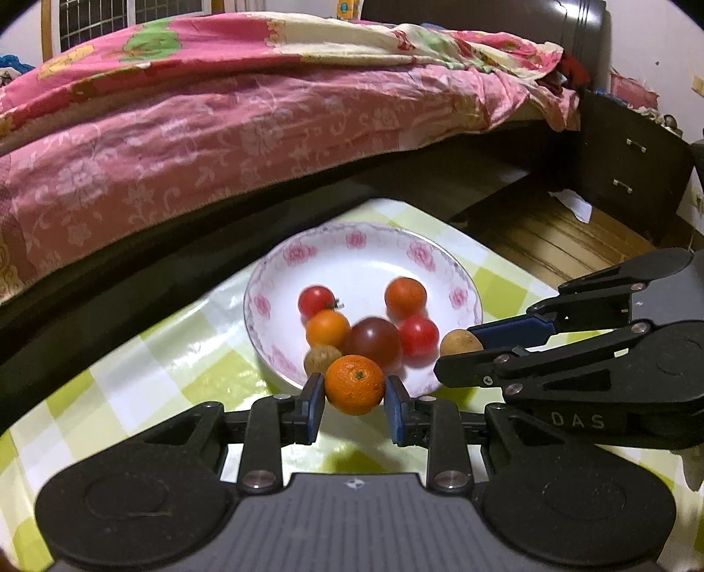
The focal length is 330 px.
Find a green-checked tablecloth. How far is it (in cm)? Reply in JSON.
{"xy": [144, 374], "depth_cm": 21.4}
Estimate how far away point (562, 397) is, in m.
0.088
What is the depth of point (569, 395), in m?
0.087
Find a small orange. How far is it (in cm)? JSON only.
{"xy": [355, 385], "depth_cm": 14.0}
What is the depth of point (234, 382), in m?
0.224
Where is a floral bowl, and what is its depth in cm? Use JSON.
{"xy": [352, 247], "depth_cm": 30.5}
